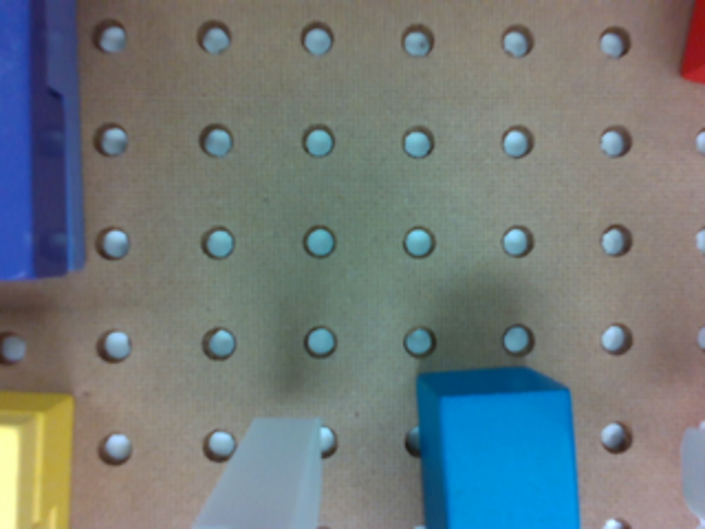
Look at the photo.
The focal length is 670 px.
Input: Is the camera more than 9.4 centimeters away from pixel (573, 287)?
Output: yes
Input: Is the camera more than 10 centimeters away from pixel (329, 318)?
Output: yes
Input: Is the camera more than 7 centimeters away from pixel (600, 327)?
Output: yes
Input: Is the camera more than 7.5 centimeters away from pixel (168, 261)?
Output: yes
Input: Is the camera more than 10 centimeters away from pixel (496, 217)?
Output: yes
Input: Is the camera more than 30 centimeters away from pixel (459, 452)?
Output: no
